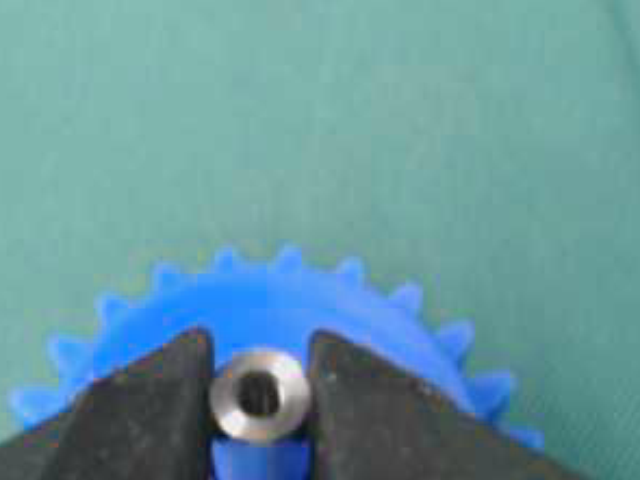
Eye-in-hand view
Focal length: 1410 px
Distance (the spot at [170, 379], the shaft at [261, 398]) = 1.6 centimeters.
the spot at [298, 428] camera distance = 14.2 centimeters.
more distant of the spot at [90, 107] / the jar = No jar visible.
